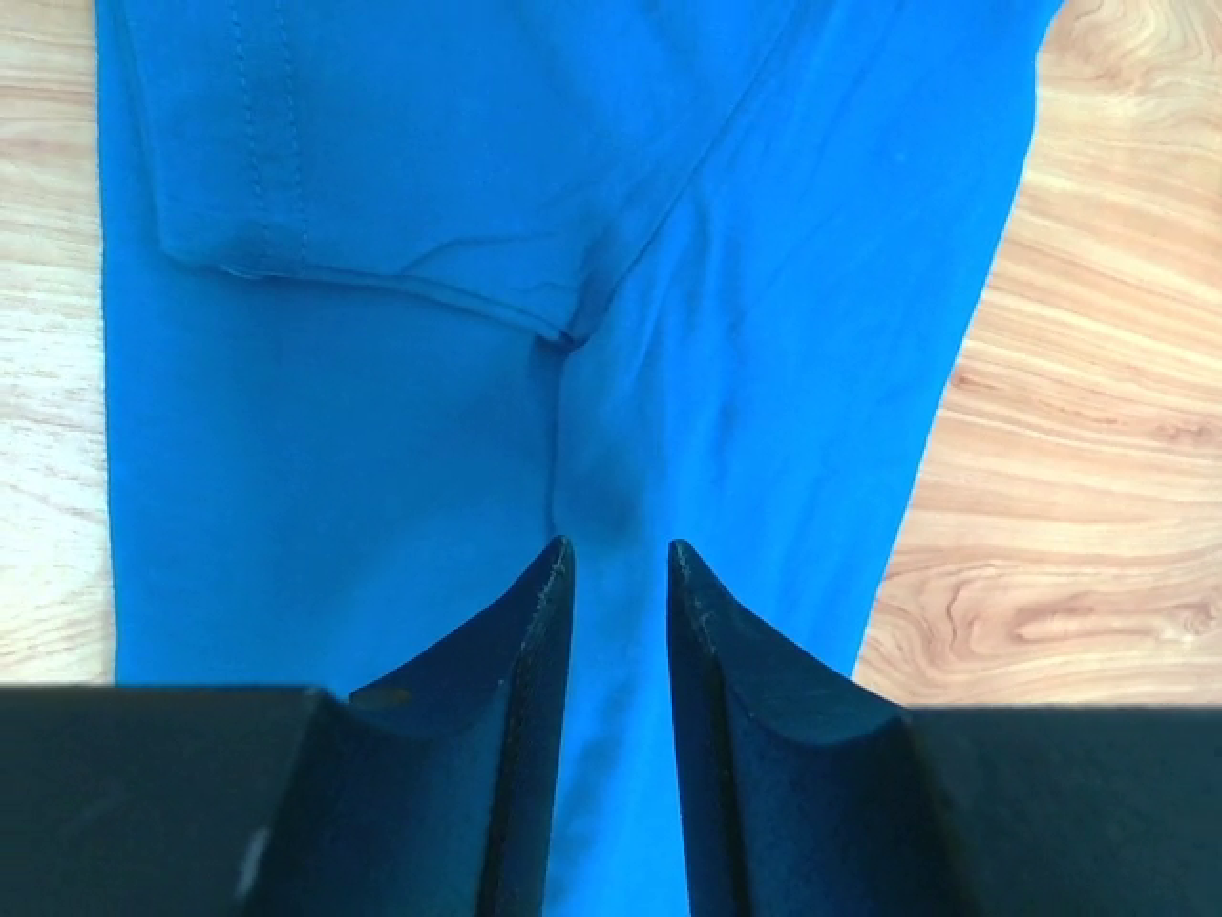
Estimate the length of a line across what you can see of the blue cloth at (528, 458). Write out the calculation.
Physical size ≈ 18.2 cm
Endpoints: (109, 458), (919, 458)
Apparent size = 919 - 109 = 810 px
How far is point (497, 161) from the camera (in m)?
0.135
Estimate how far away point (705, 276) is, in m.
0.154
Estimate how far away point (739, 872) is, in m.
0.065
